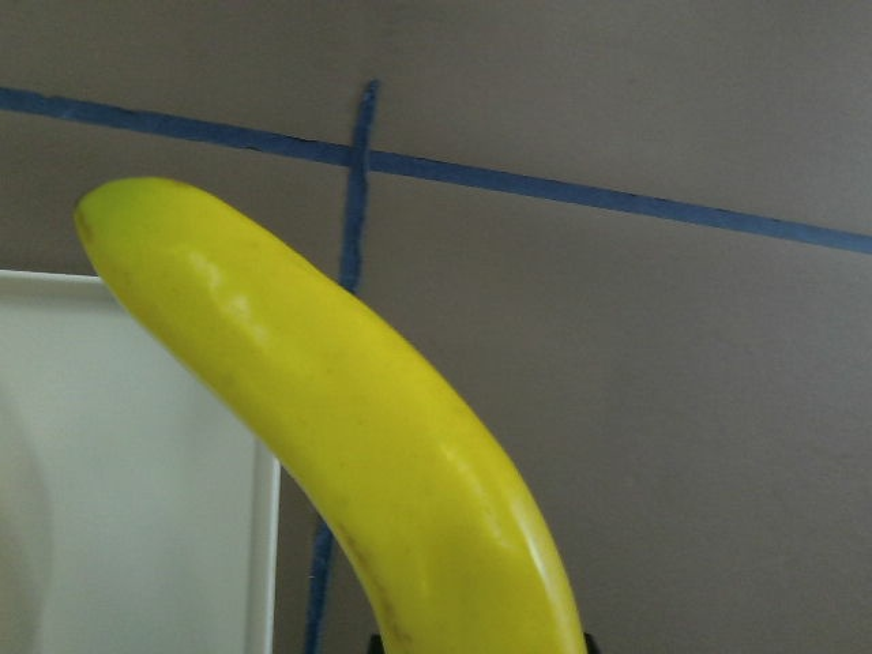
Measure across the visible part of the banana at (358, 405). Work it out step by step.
True span: about 3.5 cm
Opposite edges: (283, 463), (421, 357)
Span in pixels = sqrt((421 - 283)^2 + (463 - 357)^2) = 174 px
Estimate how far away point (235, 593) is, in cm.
26.2
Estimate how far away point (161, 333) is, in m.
0.13
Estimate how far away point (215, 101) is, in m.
0.29
